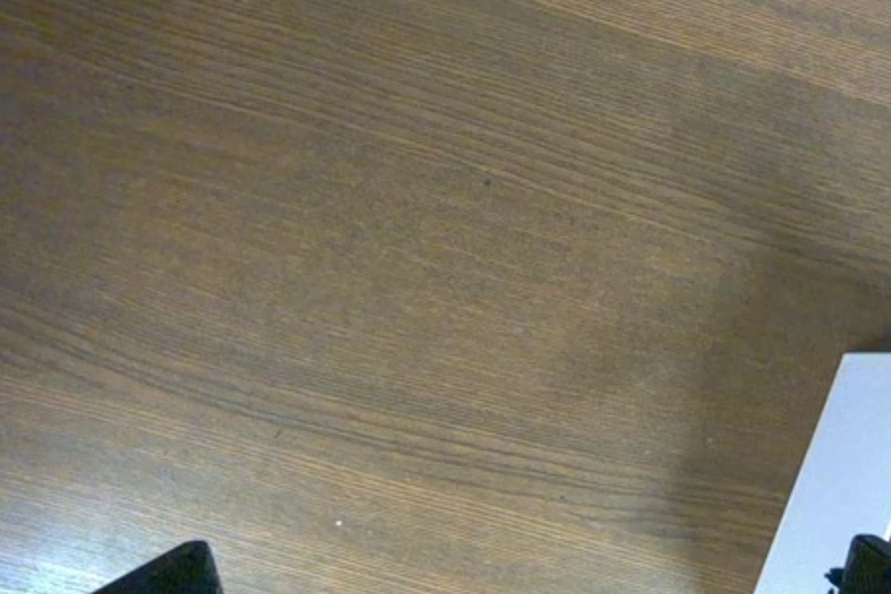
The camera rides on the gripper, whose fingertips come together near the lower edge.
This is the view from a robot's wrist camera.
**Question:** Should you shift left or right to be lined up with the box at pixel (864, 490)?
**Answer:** Right.

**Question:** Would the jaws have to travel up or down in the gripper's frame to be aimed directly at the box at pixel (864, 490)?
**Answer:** Down.

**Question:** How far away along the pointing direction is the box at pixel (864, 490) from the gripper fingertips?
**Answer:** 6.6 in.

